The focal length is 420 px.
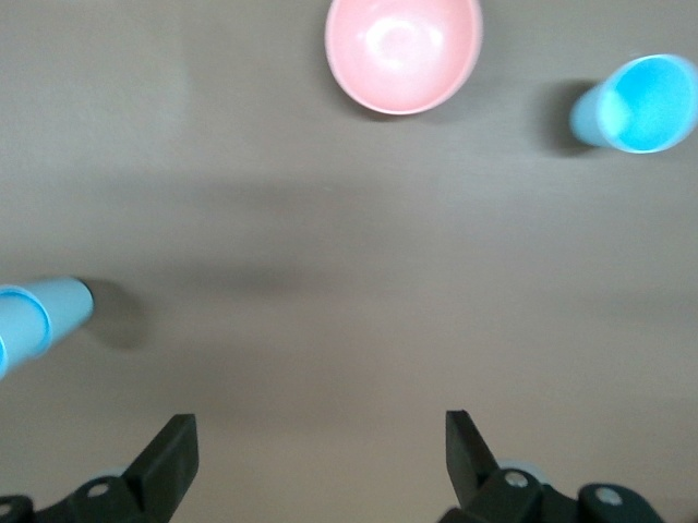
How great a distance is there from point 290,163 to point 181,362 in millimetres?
281

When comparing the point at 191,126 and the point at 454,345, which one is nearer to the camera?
the point at 191,126

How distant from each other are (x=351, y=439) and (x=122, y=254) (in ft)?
1.18

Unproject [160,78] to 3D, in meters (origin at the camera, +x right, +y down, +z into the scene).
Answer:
(-0.206, -0.199, 0.451)

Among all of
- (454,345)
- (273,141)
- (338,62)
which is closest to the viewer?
(338,62)

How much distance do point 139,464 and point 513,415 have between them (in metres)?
0.48

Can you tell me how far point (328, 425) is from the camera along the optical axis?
1.738 ft

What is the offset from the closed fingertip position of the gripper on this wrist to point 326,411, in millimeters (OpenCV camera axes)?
(-20, 125, 362)

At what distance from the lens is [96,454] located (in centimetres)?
56.5

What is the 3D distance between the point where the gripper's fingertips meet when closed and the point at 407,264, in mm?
327

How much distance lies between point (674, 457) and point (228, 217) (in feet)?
1.98

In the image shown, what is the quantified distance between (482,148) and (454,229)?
0.294 ft

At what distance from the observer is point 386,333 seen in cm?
49.7

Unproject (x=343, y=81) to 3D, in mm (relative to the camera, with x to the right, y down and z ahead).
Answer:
(-8, -170, 391)

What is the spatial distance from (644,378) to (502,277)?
20.8 centimetres

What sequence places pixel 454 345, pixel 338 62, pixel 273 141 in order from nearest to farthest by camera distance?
pixel 338 62 < pixel 273 141 < pixel 454 345

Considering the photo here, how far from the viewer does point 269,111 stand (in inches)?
17.74

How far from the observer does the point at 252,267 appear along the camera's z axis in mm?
491

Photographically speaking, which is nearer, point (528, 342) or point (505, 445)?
point (528, 342)

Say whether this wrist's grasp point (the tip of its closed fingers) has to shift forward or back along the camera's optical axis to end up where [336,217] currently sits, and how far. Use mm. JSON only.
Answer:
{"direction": "forward", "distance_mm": 307}

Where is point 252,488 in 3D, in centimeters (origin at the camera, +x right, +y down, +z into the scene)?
(-13.2, 30.1, 55.9)

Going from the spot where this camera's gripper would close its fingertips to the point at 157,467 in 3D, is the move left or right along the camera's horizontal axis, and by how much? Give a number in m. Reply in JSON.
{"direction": "left", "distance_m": 0.044}

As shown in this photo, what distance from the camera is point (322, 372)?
514 mm

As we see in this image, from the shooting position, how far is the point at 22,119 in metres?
0.47

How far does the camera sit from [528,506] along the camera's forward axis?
0.09 m

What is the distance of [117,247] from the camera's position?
49.7 cm
